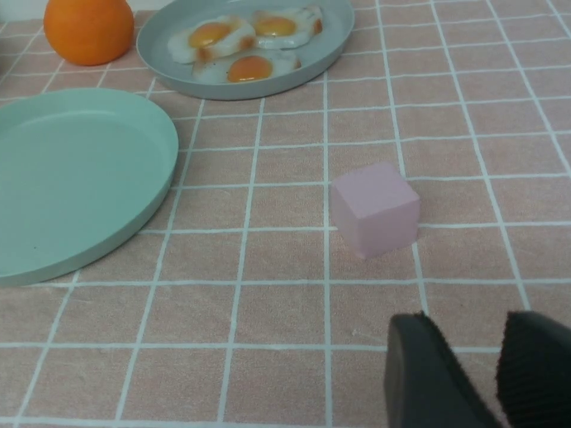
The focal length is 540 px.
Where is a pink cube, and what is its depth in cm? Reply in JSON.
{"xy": [373, 197], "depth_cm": 27.8}
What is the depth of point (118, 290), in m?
0.301
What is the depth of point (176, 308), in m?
0.286
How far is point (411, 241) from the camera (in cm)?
29.3
